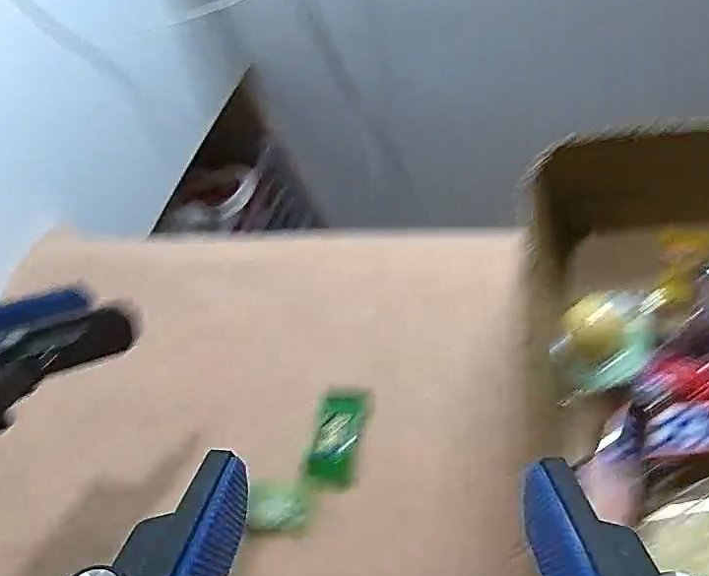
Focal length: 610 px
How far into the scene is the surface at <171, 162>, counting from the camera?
about 26.5 inches
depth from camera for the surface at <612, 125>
about 27.1 inches
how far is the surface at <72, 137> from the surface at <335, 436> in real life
about 16.9 inches
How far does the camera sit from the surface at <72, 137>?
about 21.2 inches
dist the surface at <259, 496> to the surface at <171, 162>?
about 19.4 inches
